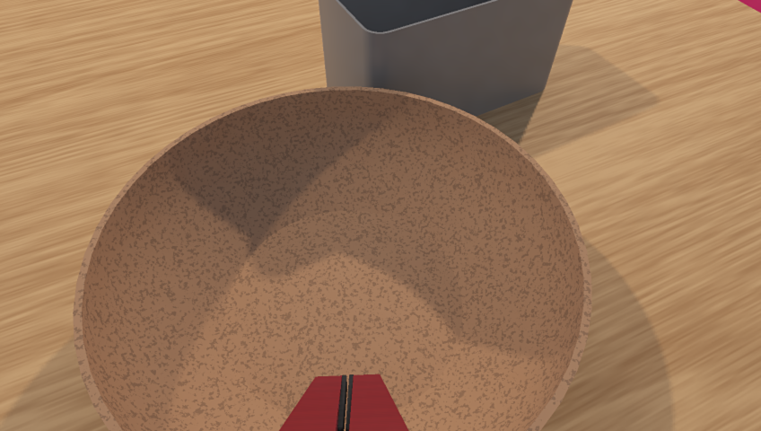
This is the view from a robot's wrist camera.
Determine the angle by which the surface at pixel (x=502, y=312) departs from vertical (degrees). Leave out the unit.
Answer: 53
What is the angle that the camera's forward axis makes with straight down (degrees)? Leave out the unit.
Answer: 39
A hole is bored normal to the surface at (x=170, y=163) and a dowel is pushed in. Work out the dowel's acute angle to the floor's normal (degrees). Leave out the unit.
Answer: 85
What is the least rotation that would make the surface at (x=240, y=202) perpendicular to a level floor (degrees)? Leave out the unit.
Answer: 53
